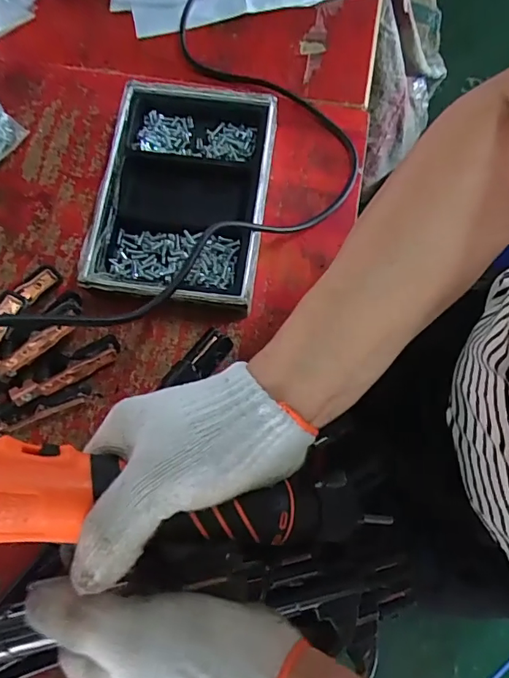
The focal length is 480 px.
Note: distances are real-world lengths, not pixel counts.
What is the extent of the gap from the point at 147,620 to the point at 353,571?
201mm

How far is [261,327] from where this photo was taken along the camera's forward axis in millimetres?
460

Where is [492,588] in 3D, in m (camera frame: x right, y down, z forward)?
(0.216, 0.226, 0.433)

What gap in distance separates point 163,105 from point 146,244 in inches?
5.84

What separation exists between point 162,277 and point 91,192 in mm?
133

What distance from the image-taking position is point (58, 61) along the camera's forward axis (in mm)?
534

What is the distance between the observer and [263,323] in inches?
18.14

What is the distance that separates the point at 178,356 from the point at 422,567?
0.996 feet

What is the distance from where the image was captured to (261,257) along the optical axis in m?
0.478

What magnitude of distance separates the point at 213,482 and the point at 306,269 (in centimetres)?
29.8

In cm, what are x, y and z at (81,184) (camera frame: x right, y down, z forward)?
(-18.0, -16.1, 49.8)

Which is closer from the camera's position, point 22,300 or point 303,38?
point 22,300

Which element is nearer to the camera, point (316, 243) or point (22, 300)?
point (22, 300)

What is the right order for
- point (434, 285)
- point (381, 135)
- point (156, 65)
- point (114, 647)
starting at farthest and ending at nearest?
point (381, 135) > point (156, 65) > point (434, 285) > point (114, 647)

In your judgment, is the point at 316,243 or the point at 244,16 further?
the point at 244,16

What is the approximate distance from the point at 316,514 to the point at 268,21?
0.529 meters

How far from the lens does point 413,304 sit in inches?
10.93

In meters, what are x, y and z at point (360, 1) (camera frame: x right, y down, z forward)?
(0.124, -0.396, 0.562)

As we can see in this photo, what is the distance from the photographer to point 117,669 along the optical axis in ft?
0.708

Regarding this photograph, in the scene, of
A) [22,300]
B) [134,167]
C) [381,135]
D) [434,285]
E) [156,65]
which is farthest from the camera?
[381,135]

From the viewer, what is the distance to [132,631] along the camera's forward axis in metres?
0.219

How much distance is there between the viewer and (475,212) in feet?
0.891

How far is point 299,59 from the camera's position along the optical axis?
536 mm
